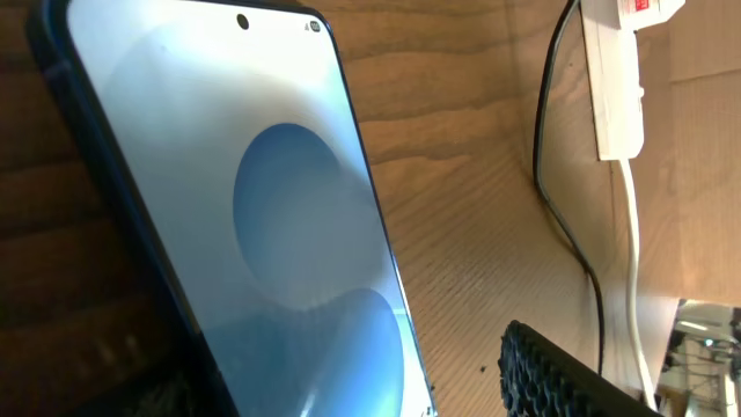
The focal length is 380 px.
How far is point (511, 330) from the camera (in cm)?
9.2
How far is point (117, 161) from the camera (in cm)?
6.7
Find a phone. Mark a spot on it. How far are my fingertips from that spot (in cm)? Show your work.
Where the fingertips would meet: pixel (369, 342), depth ≈ 9.5 cm
Phone: pixel (199, 86), depth ≈ 7.6 cm
Ahead = object depth - fingertip depth = 7.6 - 9.5 = -1.9 cm
Right of the fingertips ≈ -3.5 cm
Down from the fingertips ≈ -5.9 cm
Distance = √(ahead² + right² + down²) = √((-1.9)² + (-3.5)² + (-5.9)²) = 7.1 cm
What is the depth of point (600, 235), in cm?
32.8
